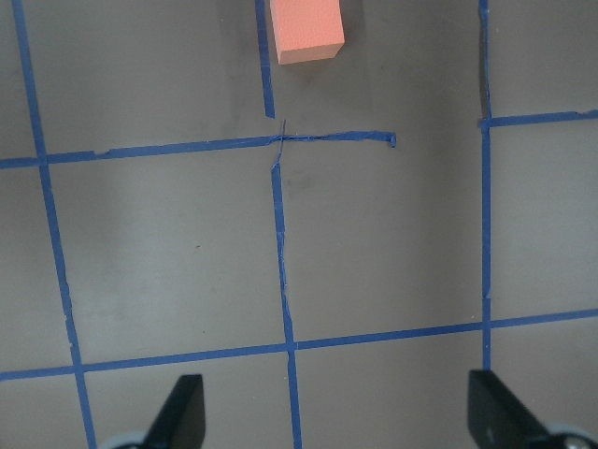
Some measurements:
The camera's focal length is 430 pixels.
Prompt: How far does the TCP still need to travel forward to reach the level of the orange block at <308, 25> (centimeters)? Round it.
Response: Approx. 26 centimeters

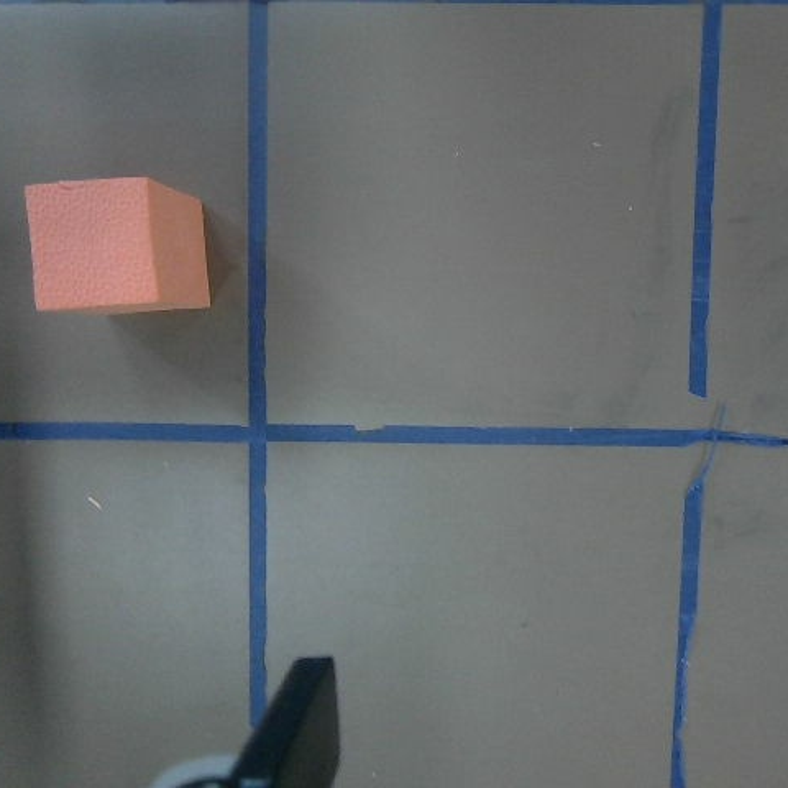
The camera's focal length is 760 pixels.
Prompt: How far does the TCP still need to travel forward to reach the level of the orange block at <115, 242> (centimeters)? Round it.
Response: Approx. 21 centimeters

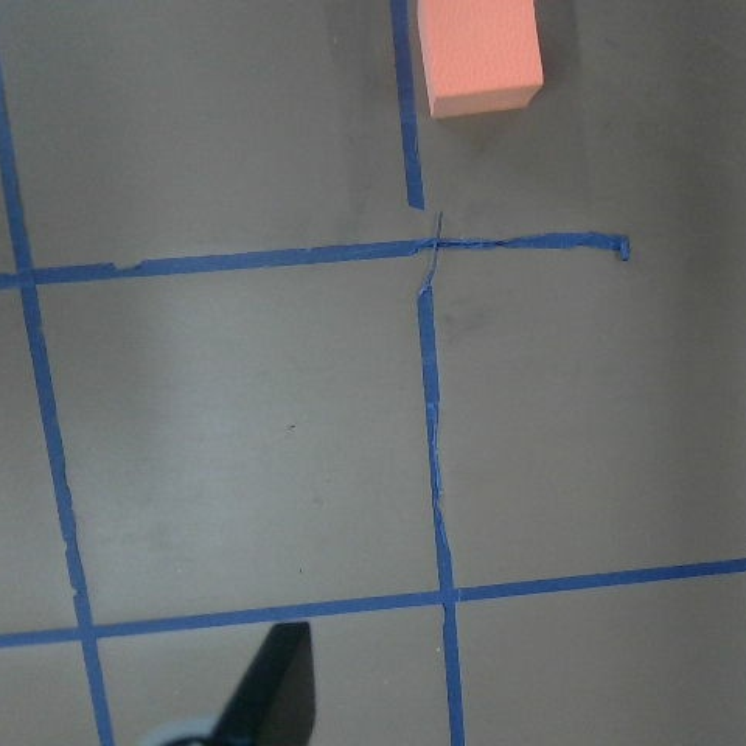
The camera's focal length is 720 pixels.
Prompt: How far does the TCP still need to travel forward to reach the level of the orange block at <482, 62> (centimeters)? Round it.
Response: Approx. 25 centimeters

